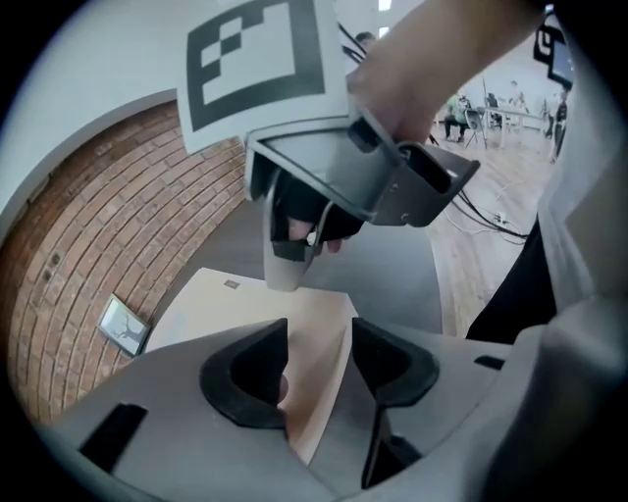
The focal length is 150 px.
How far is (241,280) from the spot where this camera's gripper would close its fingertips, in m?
0.124

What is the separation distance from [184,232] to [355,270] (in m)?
0.708

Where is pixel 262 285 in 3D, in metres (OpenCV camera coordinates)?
(-0.061, 0.041, 0.156)

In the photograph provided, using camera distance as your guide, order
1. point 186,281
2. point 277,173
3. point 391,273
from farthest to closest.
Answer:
point 186,281
point 391,273
point 277,173

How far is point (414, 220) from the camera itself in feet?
0.330

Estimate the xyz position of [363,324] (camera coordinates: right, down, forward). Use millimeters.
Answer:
(22, 36, 65)

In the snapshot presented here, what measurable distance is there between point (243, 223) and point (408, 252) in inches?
20.24

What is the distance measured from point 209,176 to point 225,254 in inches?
19.62

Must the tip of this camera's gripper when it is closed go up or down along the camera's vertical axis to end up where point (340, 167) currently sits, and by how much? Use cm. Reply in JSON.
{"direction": "up", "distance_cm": 8.9}

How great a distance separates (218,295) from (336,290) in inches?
6.16

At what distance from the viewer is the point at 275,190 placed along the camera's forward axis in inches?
3.08

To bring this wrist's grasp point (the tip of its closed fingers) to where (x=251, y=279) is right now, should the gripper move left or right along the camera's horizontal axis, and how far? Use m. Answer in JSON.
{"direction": "left", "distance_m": 0.088}

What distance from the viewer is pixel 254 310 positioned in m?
0.134

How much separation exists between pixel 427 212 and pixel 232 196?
863 millimetres

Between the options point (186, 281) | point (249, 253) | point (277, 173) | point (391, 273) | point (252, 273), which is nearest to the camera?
point (277, 173)

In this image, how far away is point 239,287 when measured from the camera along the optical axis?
167 millimetres

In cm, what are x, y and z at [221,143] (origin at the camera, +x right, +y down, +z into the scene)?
(-52.2, -57.7, 61.7)

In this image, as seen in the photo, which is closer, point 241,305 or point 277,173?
point 277,173

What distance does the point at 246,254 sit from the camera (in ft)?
1.111

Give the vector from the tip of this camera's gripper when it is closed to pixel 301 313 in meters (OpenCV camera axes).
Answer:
(-0.021, 0.000, 0.007)

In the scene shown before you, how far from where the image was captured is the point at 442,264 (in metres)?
0.157

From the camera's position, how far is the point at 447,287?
0.439 ft

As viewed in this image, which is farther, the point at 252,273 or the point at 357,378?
the point at 252,273

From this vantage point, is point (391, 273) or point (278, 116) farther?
point (391, 273)

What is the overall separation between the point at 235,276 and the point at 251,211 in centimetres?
43.8

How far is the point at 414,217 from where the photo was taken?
9.9 cm

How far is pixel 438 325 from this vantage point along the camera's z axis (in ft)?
0.372
